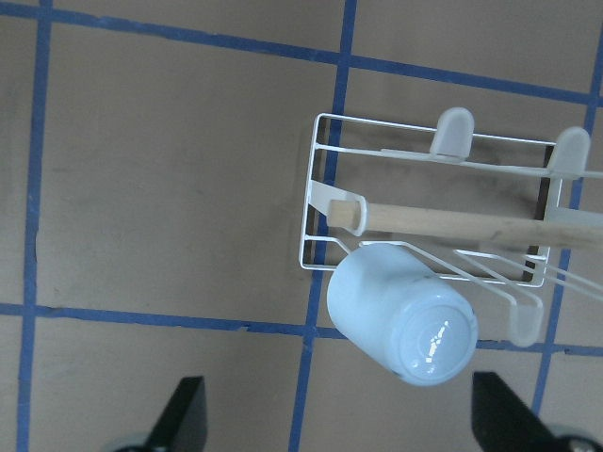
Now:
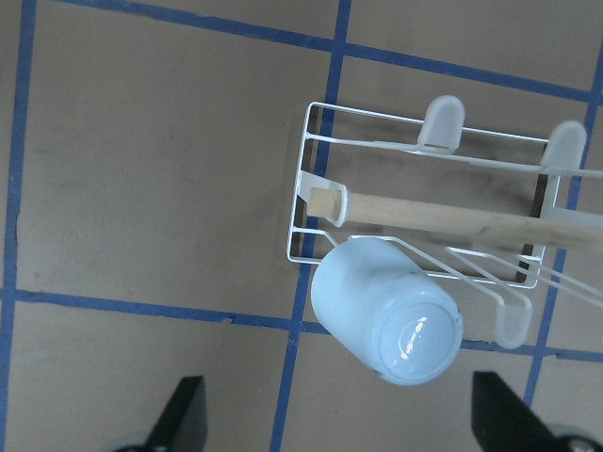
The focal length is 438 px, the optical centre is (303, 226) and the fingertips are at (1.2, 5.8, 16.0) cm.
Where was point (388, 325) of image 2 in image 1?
[406, 328]
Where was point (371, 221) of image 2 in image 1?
[389, 230]
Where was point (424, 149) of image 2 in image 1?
[435, 158]
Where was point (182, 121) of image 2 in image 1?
[194, 136]
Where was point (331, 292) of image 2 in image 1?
[347, 298]
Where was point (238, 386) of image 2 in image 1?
[255, 393]
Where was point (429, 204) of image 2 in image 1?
[443, 212]
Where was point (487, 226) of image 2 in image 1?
[499, 231]
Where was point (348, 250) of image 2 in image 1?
[363, 256]
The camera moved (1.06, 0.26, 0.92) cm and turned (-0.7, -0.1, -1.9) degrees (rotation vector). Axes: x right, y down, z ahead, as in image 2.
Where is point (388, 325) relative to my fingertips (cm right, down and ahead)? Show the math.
Match in image 1: (406, 328)
Lens distortion: small, but there's too little parallax to triangulate reliably
Depth by eye ≈ 22.8 cm
Right of the camera = (x - centre x) · depth / focal length = (388 - 303) · 22.8 / 438 = 4.4 cm
Down from the camera = (y - centre y) · depth / focal length = (325 - 226) · 22.8 / 438 = 5.2 cm
Offset = (right, down, depth) - fingertips = (4.4, 5.2, 22.8) - (1.2, 5.8, 16.0) = (3.2, -0.6, 6.8) cm
Would the fingertips close on that exact spot? no
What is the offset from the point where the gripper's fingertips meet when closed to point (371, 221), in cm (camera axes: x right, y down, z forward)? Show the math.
Match in image 1: (389, 230)
Lens distortion: small
Without the rotation = (389, 230) rotated by (0.7, 0.1, 1.9) degrees = (390, 228)
Disparity in x = 390 - 371 = 19 px
Pixels from centre = 390 - 303 = 87 px
Depth = (focal length · move right - pixels from centre · move ahead) / disparity = (438 · 1.06 - 87 · 0.92) / 19 = (464.28 - 80.04) / 19 = 384.24 / 19 = 20.2 cm
Right of the camera = (x - centre x) · depth / focal length = (371 - 303) · 20.2 / 438 = 3.1 cm
Down from the camera = (y - centre y) · depth / focal length = (221 - 226) · 20.2 / 438 = -0.2 cm
Offset = (right, down, depth) - fingertips = (3.1, -0.2, 20.2) - (1.2, 5.8, 16.0) = (1.9, -6.0, 4.2) cm
Would the fingertips close on that exact spot? no
